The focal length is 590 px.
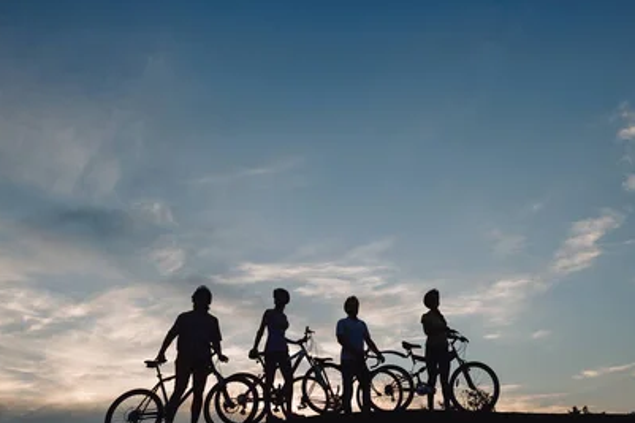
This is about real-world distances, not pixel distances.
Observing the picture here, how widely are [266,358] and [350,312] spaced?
2072mm

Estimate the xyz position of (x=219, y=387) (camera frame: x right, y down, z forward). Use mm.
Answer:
(-1935, 3485, 11512)

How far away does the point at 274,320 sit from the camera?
11899 millimetres

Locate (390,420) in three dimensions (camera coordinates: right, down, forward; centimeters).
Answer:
(141, 406, 1120)

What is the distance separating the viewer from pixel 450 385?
13117 mm

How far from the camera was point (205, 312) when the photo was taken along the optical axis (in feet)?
36.4

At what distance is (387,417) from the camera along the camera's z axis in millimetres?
11540

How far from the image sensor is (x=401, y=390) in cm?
1331

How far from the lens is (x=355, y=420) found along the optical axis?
1136 cm

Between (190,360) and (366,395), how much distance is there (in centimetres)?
425

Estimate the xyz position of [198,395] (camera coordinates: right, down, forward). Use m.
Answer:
(-2.24, 3.49, 11.03)

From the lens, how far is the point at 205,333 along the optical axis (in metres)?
10.9

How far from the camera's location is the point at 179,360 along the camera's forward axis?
35.7 feet

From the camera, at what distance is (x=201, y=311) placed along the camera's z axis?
1109cm
